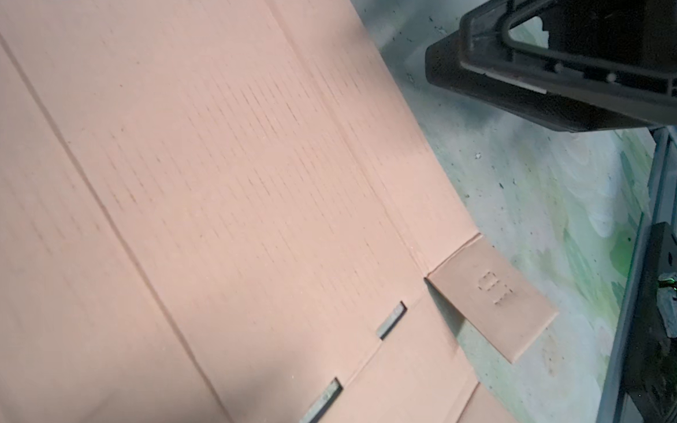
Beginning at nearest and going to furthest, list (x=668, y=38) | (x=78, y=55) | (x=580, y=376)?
(x=78, y=55)
(x=668, y=38)
(x=580, y=376)

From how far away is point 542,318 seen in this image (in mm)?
178

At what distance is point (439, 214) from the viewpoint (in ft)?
0.647

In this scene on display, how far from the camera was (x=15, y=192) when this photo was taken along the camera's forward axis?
0.289ft

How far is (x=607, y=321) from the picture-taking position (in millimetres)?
287

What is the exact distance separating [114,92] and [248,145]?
45 millimetres

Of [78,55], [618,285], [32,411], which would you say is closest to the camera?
[32,411]

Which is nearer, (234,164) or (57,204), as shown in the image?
(57,204)

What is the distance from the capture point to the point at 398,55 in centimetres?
22.1

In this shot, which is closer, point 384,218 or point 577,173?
point 384,218

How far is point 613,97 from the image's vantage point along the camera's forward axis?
0.144 m

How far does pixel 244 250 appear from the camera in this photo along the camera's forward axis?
0.406 ft

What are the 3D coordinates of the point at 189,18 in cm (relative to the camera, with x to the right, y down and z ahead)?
(-5.5, -6.5, 13.8)

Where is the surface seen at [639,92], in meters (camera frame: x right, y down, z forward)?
(0.095, -0.035, 0.142)

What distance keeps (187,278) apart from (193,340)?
0.055ft

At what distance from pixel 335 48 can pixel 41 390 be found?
0.539 ft

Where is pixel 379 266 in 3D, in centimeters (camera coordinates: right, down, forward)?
(1.5, 2.2, 16.1)

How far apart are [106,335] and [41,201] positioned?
0.036 meters

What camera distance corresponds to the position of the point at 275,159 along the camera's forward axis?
14.3cm

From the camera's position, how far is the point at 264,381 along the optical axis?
0.376 ft

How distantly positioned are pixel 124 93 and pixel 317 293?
0.288 ft

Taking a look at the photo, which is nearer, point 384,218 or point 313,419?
point 313,419
